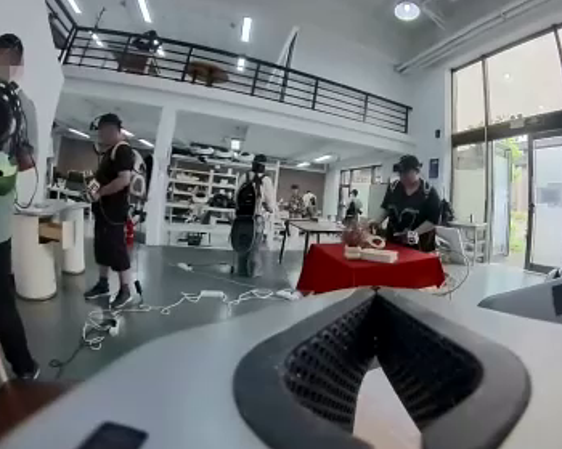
### How much extra distance from the camera does the surface at (252,45) have compared with the red table at (370,268) in m? Tell me briefly.
Looks like 4.69 m.

### Depth ordering question: the surface at (427,106) in front of the surface at (225,143) relative to the camera?
Yes.

### How much distance separates the camera from the surface at (453,18) in m? Tell me briefly.
I'd estimate 3.07 m.

### Which of these two is further from the camera: the surface at (270,252), the surface at (249,246)? Tell me briefly.
That would be the surface at (270,252).

